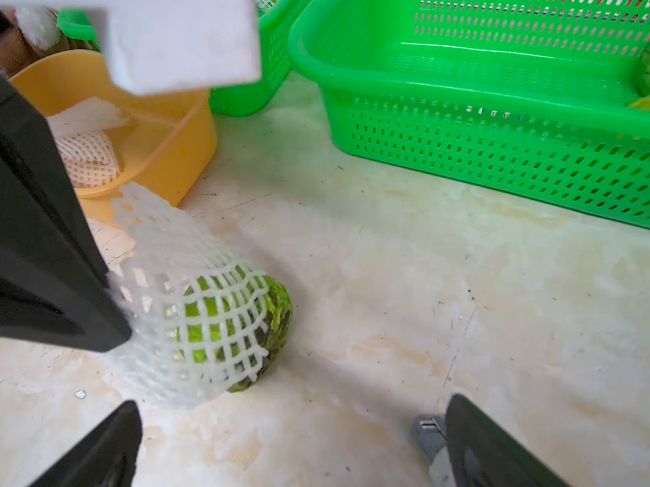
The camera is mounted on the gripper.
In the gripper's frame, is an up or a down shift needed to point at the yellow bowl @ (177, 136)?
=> In the gripper's own frame, pointing straight at the yellow bowl @ (177, 136) requires the gripper to move up.
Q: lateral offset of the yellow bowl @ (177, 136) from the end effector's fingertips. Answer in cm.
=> Roughly 9.3 centimetres left for the yellow bowl @ (177, 136).
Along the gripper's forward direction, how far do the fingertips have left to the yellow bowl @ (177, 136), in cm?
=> Roughly 20.2 centimetres ahead of the tips.
